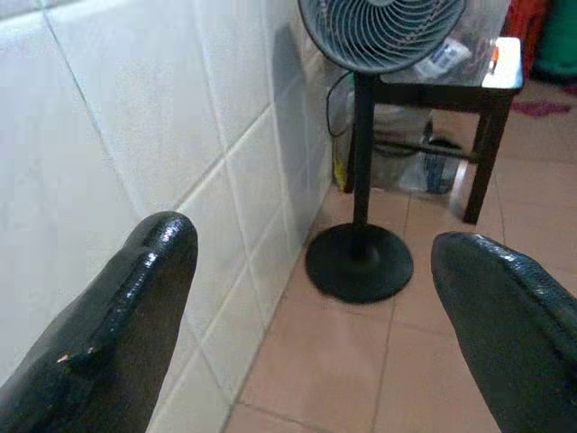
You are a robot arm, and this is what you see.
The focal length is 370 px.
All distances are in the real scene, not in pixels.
distance the point at column 340, row 151 to the point at column 178, row 87: 78 centimetres
straight-line distance the point at column 127, row 318 to the point at column 269, row 364: 80 centimetres
measured depth of the point at column 127, row 318: 6 centimetres
the point at column 204, row 165 z-depth: 49 centimetres
estimated depth of the point at column 259, row 355: 81 centimetres
the point at column 84, row 141 to the point at column 204, row 165 dist: 19 centimetres
